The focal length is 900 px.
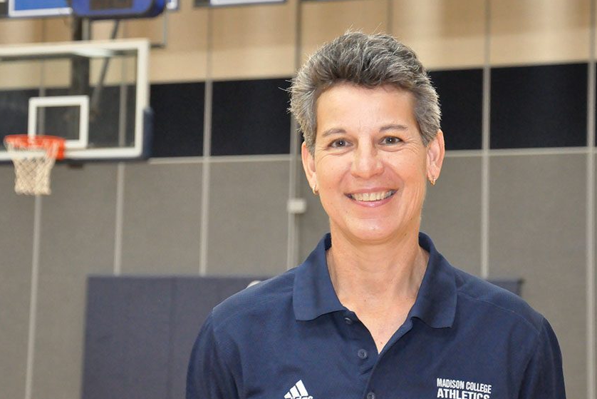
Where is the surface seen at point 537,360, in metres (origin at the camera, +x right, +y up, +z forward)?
(0.53, -0.36, 2.01)

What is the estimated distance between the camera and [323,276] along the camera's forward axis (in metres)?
2.13

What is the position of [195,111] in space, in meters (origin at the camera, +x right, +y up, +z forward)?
(-1.10, 0.94, 9.71)

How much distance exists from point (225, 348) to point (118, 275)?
305 inches

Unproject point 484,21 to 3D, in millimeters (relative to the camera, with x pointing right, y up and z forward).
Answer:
(1809, 1722, 8768)

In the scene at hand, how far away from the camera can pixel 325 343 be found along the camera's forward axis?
200 centimetres

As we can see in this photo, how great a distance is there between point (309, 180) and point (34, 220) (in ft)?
27.7

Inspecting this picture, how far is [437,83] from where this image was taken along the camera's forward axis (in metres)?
8.86

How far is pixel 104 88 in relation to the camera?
7549 mm

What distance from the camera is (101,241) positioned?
32.3ft

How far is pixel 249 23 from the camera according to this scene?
9642mm

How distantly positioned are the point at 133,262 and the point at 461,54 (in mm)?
4044

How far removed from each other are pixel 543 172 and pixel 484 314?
6699 millimetres

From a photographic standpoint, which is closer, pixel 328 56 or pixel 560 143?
pixel 328 56

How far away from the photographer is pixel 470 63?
8792mm

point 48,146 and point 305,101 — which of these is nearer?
point 305,101

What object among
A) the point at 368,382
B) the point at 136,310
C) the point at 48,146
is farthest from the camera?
the point at 136,310

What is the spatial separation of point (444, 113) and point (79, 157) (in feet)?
11.5

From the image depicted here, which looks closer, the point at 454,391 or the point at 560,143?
the point at 454,391

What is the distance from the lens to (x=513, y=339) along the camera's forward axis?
2.01m

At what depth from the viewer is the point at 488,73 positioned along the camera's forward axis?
343 inches

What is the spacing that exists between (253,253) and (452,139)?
7.70 ft

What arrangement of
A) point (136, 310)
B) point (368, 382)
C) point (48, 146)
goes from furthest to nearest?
point (136, 310)
point (48, 146)
point (368, 382)
